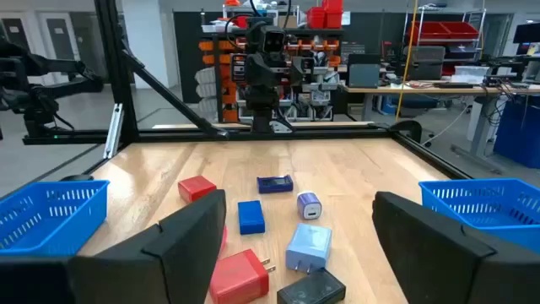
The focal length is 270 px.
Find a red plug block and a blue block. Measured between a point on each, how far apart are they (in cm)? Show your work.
Red plug block: at (196, 187), depth ≈ 44.4 cm
Blue block: at (250, 210), depth ≈ 39.8 cm
Offset across the image ≈ 9.6 cm
Depth offset = 44.4 - 39.8 = 4.6 cm
Distance = √(offset across the image² + depth offset²) = √(9.6² + 4.6²) = 10.6 cm
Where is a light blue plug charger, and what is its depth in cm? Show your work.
Location: (308, 248)
Opposite edges: (304, 271), (312, 225)
Apparent size = √((312 - 304)² + (271 - 225)²) = 47 px
Real size ≈ 5.6 cm
Depth = focal length · real size / apparent size = 270 · 5.6 / 47 = 32.2 cm
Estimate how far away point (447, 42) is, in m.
3.910
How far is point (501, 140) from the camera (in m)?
2.789
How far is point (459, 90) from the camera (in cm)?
225.5
